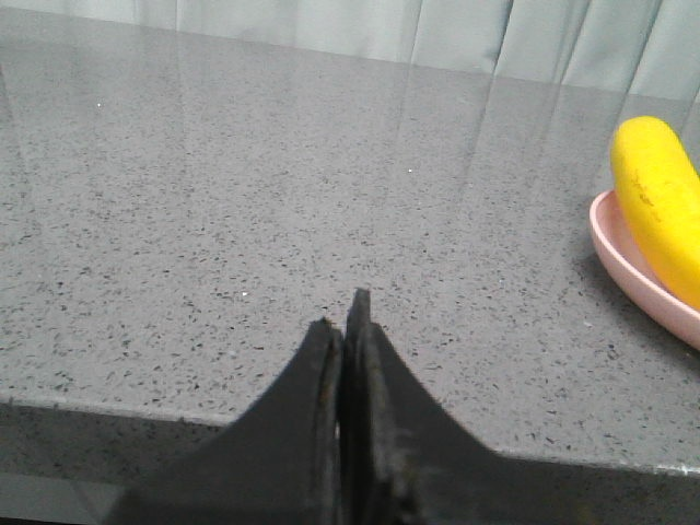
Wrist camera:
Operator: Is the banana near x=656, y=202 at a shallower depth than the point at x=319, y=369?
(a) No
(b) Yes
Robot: (a)
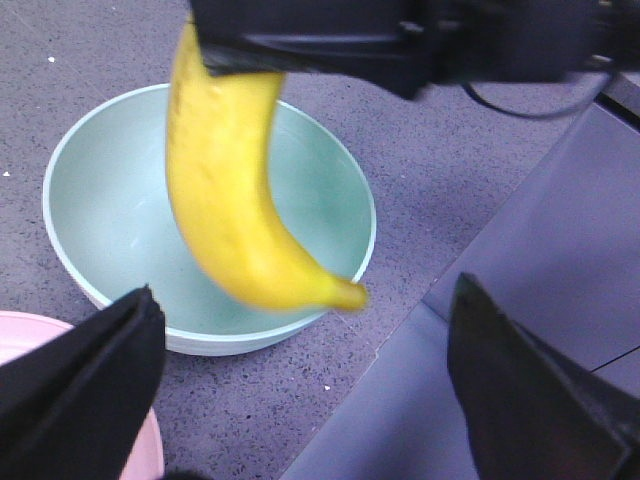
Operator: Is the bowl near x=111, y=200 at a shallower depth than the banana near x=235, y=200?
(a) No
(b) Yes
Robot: (a)
